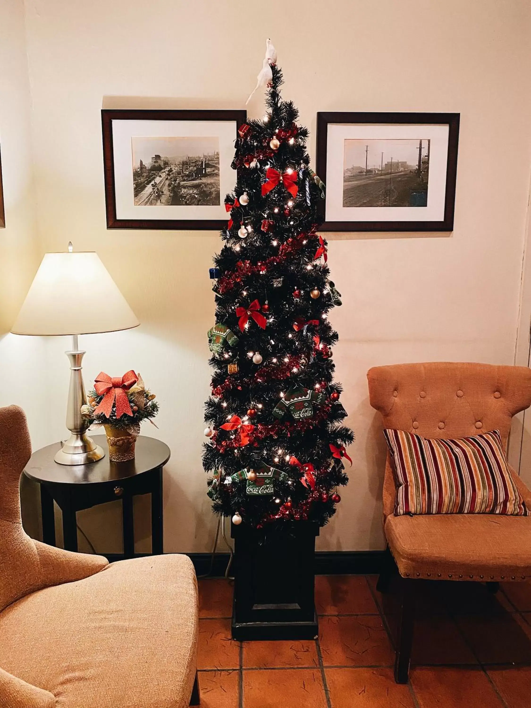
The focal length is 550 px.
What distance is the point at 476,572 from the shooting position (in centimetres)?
187

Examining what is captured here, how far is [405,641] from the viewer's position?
6.40 feet

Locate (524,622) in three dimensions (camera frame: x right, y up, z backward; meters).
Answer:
(1.07, -1.11, -2.29)

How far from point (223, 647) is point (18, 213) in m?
1.90

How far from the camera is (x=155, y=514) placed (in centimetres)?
226

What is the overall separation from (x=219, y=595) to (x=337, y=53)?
2398 mm

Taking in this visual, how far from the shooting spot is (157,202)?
237cm

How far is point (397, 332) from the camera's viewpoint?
8.25ft

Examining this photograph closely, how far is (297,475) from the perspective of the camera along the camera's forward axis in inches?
79.9

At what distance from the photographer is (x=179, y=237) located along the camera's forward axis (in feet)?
7.86

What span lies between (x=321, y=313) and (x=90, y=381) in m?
1.14

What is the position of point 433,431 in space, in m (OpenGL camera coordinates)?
(0.71, -0.33, -2.35)

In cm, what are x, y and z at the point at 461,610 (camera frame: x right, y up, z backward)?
(84, -110, -237)

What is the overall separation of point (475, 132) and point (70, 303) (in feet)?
6.00

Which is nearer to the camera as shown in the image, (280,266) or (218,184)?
(280,266)

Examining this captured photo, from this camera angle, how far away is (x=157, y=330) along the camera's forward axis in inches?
97.1

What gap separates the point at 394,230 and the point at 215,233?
785 millimetres

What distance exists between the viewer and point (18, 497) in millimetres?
1632

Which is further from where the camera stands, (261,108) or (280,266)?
(261,108)

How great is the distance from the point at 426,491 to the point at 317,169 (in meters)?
1.40
